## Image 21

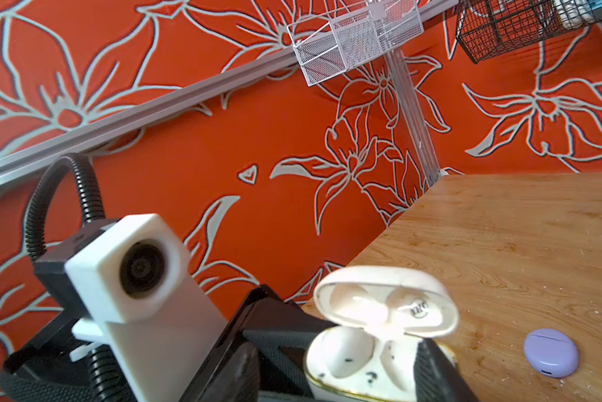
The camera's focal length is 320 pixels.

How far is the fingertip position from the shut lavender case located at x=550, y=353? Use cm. 34.6cm
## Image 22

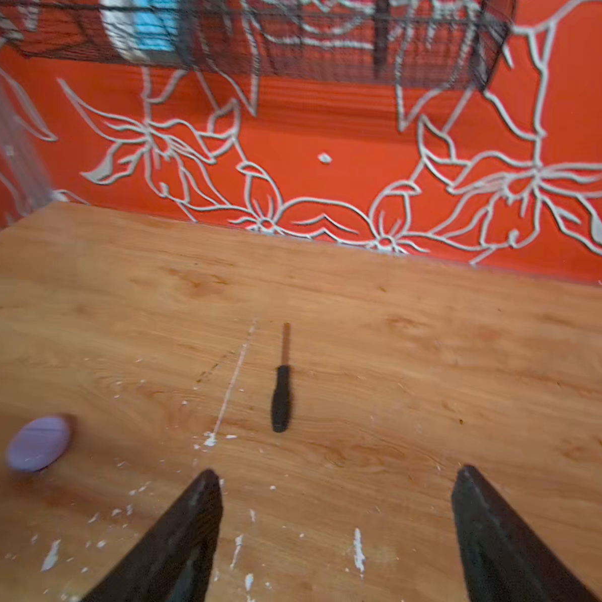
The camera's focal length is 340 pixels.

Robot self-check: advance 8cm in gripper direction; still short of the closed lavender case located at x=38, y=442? Yes
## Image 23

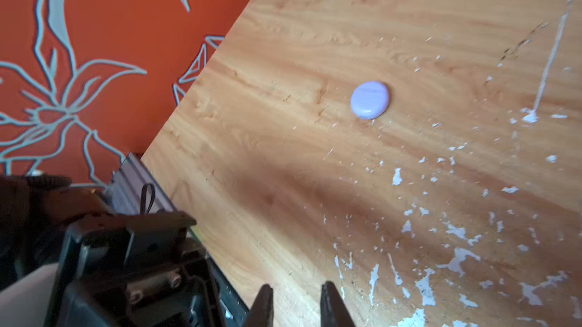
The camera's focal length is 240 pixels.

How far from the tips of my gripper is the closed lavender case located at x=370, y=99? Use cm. 26.6cm
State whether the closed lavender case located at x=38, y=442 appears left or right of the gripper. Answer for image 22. Left
